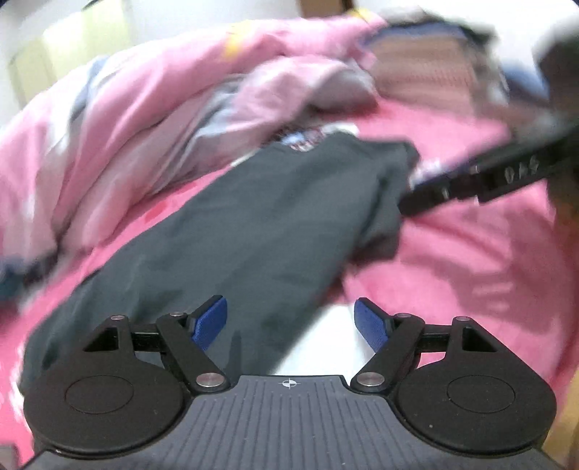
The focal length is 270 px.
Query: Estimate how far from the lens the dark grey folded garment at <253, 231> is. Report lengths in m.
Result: 0.262
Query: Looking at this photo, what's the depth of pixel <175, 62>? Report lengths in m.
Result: 0.371
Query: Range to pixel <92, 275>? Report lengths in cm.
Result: 23.1
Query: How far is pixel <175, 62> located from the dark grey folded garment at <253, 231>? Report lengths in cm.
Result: 36.1
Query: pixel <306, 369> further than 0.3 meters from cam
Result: no
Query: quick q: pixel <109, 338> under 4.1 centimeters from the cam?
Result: no
